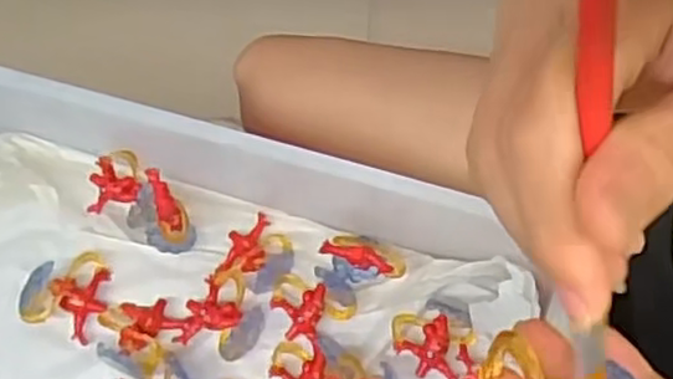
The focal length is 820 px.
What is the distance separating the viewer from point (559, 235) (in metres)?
0.16

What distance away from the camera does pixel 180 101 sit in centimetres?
127.5

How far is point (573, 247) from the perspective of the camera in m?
0.17

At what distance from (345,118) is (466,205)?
14.0 cm

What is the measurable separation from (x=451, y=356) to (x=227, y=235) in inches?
7.42

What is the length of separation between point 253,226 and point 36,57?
809 mm

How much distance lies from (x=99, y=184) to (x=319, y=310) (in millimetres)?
186

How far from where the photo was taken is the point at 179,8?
132.2cm

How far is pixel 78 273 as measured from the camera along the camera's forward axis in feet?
2.05

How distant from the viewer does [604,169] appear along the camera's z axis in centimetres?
15.3

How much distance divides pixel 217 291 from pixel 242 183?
0.260 feet

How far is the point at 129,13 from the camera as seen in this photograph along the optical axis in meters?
1.33

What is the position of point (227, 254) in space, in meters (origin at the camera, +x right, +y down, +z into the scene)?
(-0.073, 0.043, 0.615)

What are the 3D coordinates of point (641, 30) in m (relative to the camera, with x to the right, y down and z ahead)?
(0.063, -0.033, 0.160)

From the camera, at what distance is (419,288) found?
0.57 metres

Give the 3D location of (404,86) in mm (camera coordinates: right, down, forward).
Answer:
(52, -78, 610)

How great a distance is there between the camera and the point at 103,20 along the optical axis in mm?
1321

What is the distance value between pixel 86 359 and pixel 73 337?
0.72 inches
